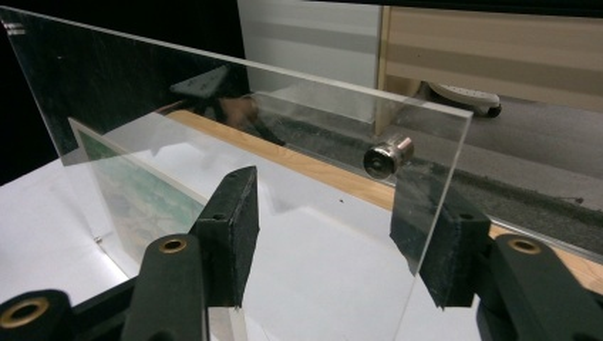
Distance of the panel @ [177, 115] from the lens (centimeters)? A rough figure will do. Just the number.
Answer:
13
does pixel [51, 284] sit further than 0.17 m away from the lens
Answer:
Yep.
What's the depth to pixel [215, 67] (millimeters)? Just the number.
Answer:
106
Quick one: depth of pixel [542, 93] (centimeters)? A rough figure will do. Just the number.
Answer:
105
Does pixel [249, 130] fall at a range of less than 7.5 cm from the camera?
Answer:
Nope.
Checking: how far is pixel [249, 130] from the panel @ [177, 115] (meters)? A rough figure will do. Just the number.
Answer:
0.04
